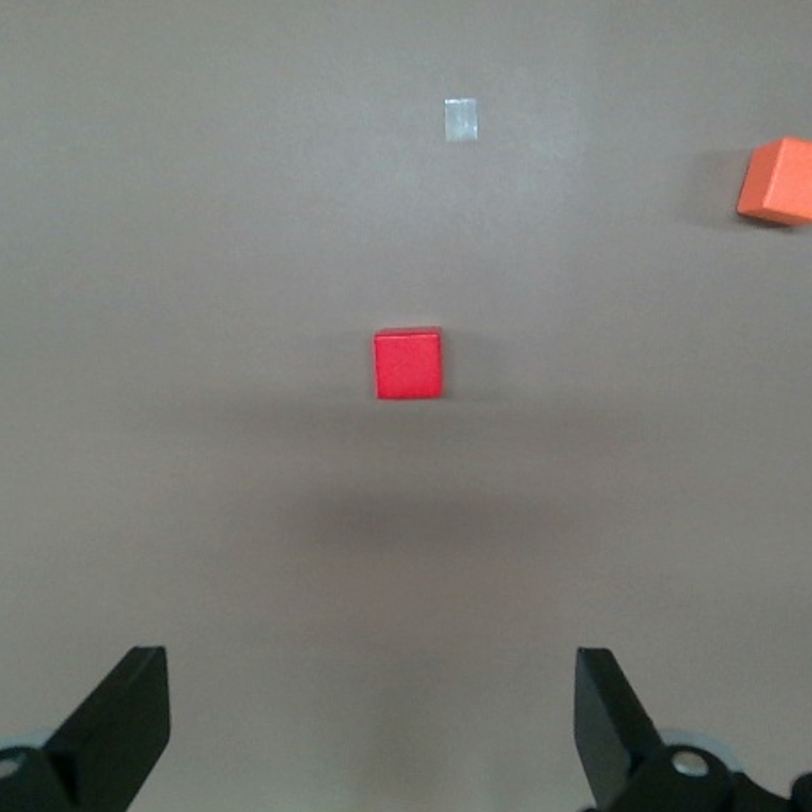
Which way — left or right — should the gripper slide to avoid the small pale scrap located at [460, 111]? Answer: left
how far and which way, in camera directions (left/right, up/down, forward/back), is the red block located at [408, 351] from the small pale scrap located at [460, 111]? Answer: left: 3.8 centimeters, down: 18.0 centimeters, back: 0.6 centimeters
